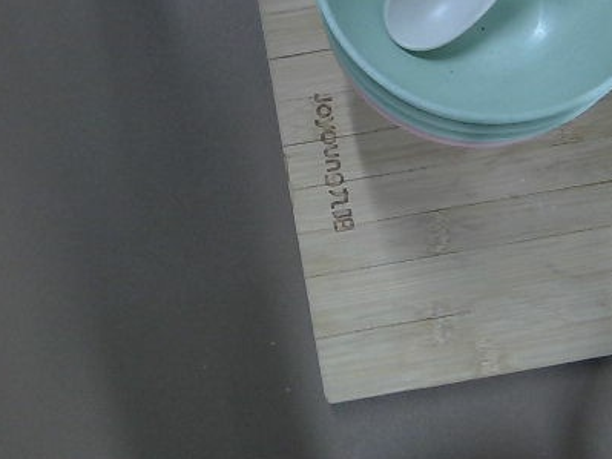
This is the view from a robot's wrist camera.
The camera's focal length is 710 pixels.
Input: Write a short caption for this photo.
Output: Stacked bowls on a wooden board
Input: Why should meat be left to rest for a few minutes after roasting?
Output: Resting helps the meat hold on to its juices when it is cut.
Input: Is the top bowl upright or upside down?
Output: Upright
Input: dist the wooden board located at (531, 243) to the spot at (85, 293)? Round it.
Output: ~0.23 meters
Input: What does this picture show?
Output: A stack of bowls with a pale spoon in the top one sits on a light wooden board, which lies on a plain grey surface.
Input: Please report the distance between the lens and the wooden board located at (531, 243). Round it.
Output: ~0.35 meters
